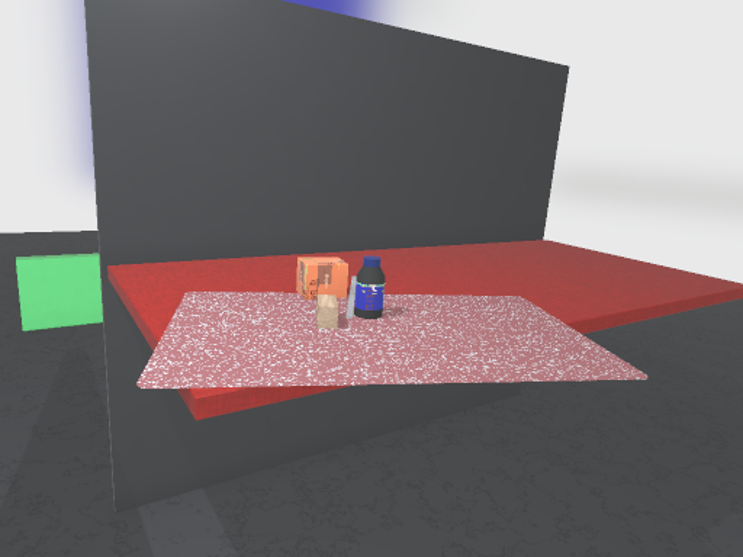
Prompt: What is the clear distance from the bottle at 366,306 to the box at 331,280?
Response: 76 mm.

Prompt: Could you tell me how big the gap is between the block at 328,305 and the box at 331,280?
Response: 86 mm.

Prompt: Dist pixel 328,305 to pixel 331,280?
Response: 156 mm.

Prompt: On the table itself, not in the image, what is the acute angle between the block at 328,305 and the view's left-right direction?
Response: 82°.

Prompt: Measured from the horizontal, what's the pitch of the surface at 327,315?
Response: 89°.

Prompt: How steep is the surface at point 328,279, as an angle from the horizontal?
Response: 90°.

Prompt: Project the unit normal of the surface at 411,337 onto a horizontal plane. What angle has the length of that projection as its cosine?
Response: 90°.

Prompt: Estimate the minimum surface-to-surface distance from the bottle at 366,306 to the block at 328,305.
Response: 35 mm.

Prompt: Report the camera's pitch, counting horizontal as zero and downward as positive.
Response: 14°.

